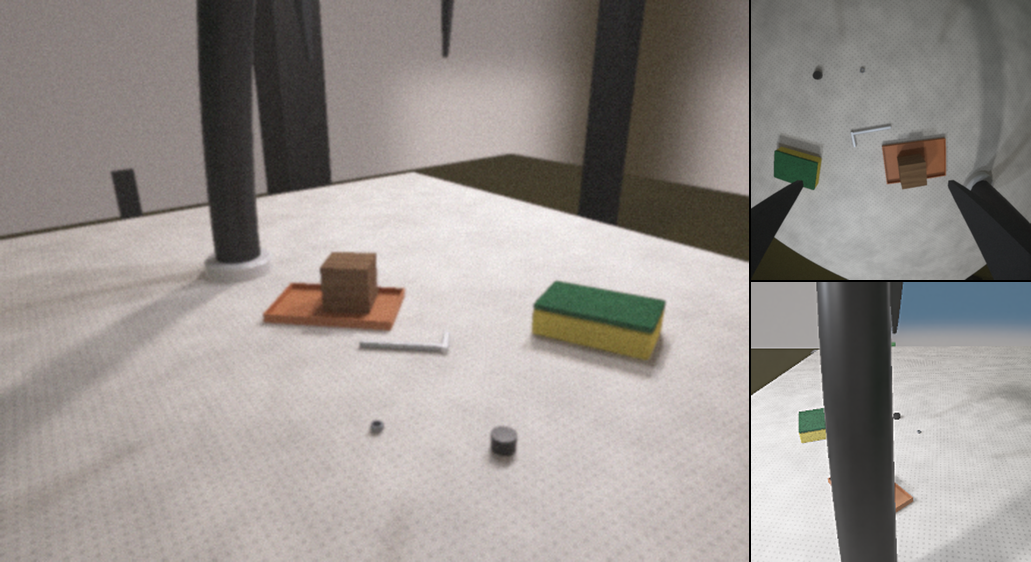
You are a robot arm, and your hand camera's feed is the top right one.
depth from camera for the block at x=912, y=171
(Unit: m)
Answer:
0.351 m
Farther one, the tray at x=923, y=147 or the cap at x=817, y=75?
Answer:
the tray
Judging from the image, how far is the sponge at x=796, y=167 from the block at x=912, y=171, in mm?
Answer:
248 mm
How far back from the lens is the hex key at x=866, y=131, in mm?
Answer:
375 mm
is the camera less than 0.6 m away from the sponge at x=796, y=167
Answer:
yes
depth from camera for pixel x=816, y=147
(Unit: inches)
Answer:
15.1 in
